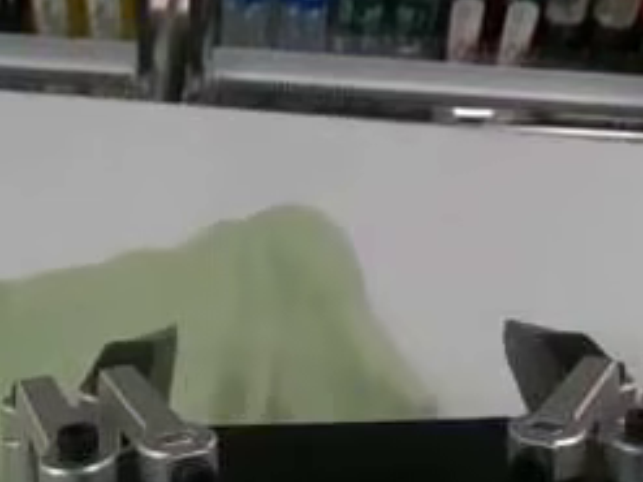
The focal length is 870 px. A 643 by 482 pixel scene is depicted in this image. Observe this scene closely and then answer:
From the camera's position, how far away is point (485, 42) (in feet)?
3.91

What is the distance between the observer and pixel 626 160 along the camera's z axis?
0.34 meters

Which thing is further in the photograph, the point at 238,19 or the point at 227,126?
the point at 238,19

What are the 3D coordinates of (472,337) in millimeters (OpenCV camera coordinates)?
(47, 30, 266)

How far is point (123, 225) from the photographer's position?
0.950ft

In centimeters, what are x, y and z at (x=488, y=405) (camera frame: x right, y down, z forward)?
(4.8, 4.7, 24.6)

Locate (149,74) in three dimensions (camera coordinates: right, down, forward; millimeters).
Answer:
(-219, -214, 1113)

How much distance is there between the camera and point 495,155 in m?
0.34

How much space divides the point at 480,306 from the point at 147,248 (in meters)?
0.11

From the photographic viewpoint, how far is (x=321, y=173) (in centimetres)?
32.0

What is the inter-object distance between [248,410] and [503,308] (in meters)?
0.09

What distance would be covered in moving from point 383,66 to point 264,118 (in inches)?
33.84

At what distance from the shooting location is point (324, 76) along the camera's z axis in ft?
3.78

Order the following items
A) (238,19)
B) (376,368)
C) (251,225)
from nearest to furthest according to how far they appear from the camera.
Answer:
(376,368) < (251,225) < (238,19)

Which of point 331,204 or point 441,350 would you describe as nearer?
point 441,350

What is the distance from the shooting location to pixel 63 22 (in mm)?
1158

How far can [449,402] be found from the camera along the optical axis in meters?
0.24

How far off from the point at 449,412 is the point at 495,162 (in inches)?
4.92

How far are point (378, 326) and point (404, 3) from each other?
37.51 inches

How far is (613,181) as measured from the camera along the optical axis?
13.12 inches

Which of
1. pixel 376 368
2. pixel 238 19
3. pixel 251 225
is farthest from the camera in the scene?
pixel 238 19

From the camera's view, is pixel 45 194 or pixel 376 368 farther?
pixel 45 194

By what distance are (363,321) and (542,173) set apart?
113mm
